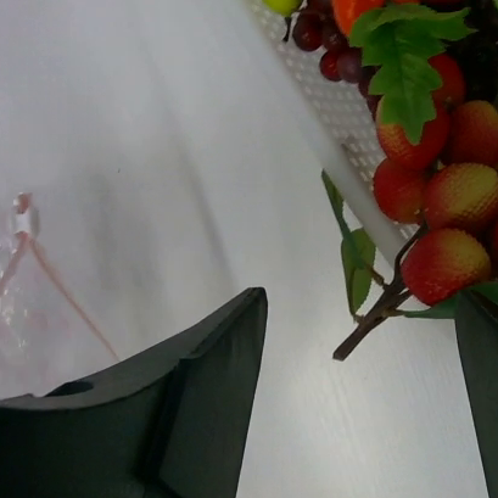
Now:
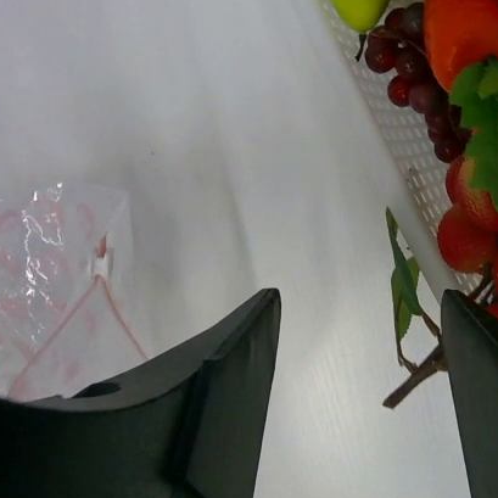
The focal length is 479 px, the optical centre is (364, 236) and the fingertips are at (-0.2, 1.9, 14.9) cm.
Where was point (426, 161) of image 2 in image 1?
[368, 132]
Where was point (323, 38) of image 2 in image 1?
[246, 24]
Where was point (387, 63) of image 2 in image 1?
[314, 41]
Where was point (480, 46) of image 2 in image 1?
out of view
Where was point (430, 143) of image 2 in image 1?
[369, 114]
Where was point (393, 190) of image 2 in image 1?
[327, 153]
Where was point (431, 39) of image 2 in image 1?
out of view
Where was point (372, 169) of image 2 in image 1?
[309, 139]
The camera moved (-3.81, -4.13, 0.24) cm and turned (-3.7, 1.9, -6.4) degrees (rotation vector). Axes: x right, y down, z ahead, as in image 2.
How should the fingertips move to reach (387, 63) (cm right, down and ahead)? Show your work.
Same point in image 1: (314, 41)
Lens distortion: small
With the camera's turn undone = (314, 41) rotated by (3.7, -1.9, 6.4) degrees = (321, -2)
Shift in x = 321 - 387 = -66 px
Pixels from centre = 321 - 364 = -43 px
Depth = (focal length * move right - pixels from centre * move ahead) / shift = (479 * (-3.81) - (-43) * 0.24) / (-66) = (-1824.99 - (-10.32)) / (-66) = -1814.67 / (-66) = 27.5 cm
Right of the camera = (x - centre x) * depth / focal length = (387 - 364) * 27.5 / 479 = 1.3 cm
Down from the camera = (y - centre y) * depth / focal length = (63 - 236) * 27.5 / 479 = -9.9 cm
Offset = (right, down, depth) - fingertips = (1.3, -9.9, 27.5) - (-0.2, 1.9, 14.9) = (1.5, -11.8, 12.6) cm
Would the fingertips close on that exact spot? no
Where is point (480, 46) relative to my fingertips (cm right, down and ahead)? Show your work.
Same point in image 1: out of view, so can't triangulate
Depth: about 20.2 cm
Right of the camera = (x - centre x) * depth / focal length = (480 - 364) * 20.2 / 479 = 4.9 cm
Down from the camera = (y - centre y) * depth / focal length = (46 - 236) * 20.2 / 479 = -8.0 cm
Offset = (right, down, depth) - fingertips = (4.9, -8.0, 20.2) - (-0.2, 1.9, 14.9) = (5.1, -9.9, 5.3) cm
Would the fingertips close on that exact spot? no
